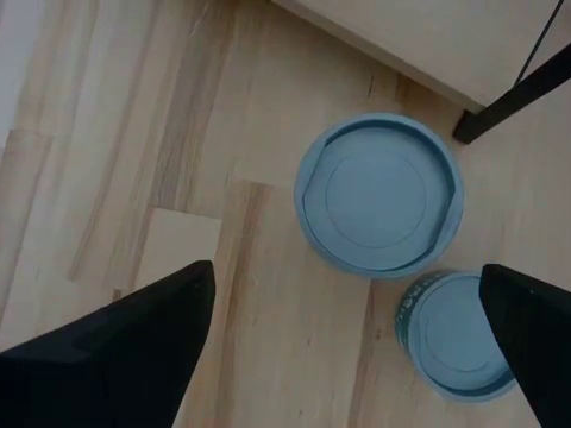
* **camera depth of pixel x=38, y=327:** 0.235 meters
* **distance camera to pixel x=226, y=119:** 0.242 meters
* **closer: pixel x=471, y=164 or pixel x=408, y=145:** pixel x=408, y=145
* **pixel x=408, y=145 ↔ pixel x=559, y=162 distance:** 0.141 meters
* **pixel x=559, y=162 z-depth:** 0.225 meters
